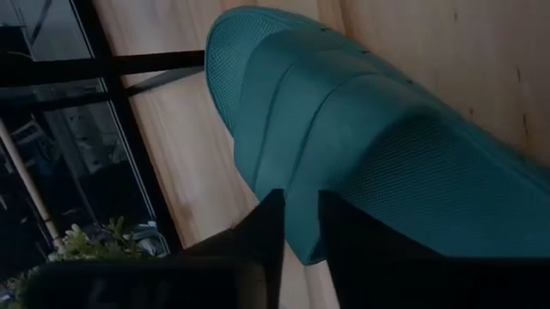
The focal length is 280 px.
What distance separates the surface at 164,173 from the camera (metres)?
Answer: Approx. 0.352 metres.
Tell me the distance from the viewpoint to the surface at 525,21. Report lengths in metres.
Answer: Approx. 0.105 metres.
Which sits in front relative to the camera, the surface at 357,122 or the surface at 465,82?
Answer: The surface at 357,122.
Roughly how far is the surface at 136,141 from the surface at 479,13 in the actual scene (metres)?
Answer: Approx. 0.359 metres.
Distance of the surface at 525,21 relative to the surface at 357,122 (metres)?
Answer: Approx. 0.081 metres.
